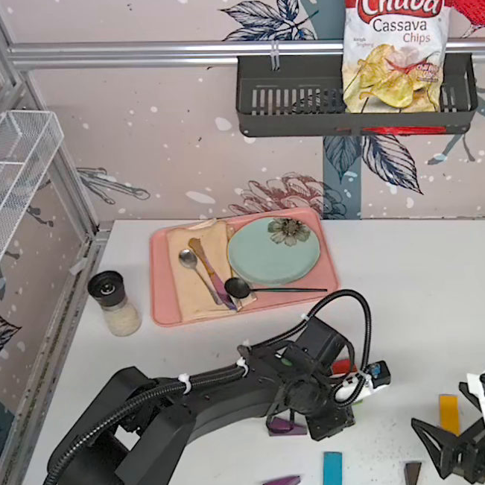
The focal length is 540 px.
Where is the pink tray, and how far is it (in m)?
(221, 263), 1.138 m
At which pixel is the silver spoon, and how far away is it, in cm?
(188, 256), 114.5 cm
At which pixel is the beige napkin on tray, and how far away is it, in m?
(196, 304), 1.078 m
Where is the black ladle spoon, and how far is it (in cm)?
(235, 288), 108.8 cm
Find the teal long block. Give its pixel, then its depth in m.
(331, 461), 0.877 m
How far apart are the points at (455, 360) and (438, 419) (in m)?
0.122
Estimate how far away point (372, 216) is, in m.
1.266
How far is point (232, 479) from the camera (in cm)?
86.3
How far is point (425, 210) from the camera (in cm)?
125.4
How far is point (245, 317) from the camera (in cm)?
105.9
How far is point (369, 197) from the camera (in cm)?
122.8
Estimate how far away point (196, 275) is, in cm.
113.0
